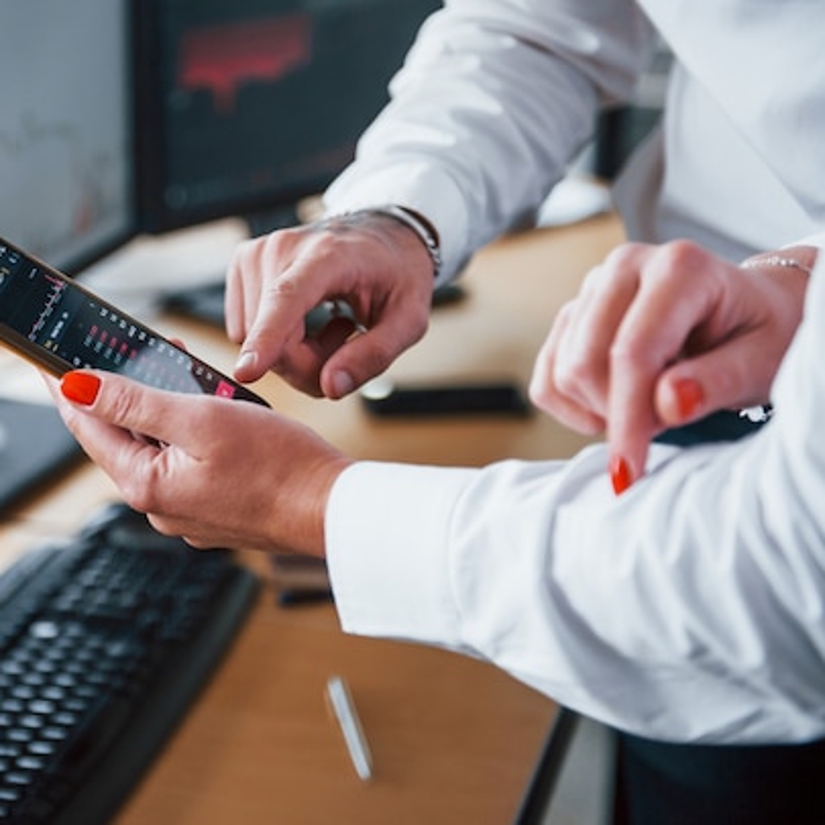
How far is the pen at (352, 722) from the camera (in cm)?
101.7
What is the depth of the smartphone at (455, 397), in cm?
147.9
